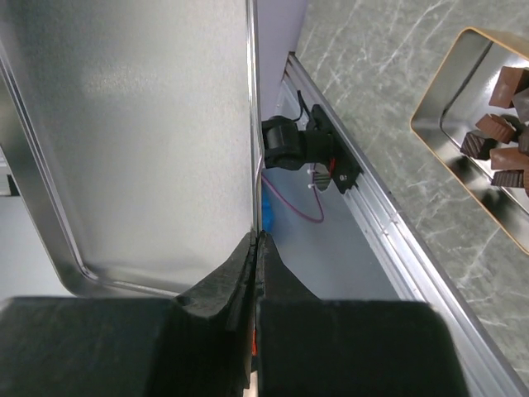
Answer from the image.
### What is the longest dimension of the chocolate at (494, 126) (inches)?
Best guess, 1.3 in.

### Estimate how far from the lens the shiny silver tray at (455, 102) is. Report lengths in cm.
Depth: 37.0 cm.

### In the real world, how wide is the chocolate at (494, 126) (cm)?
Just about 2.2 cm.

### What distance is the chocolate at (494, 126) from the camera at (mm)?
Its depth is about 305 mm.

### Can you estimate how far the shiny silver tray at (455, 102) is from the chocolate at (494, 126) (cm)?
I get 7.6 cm.

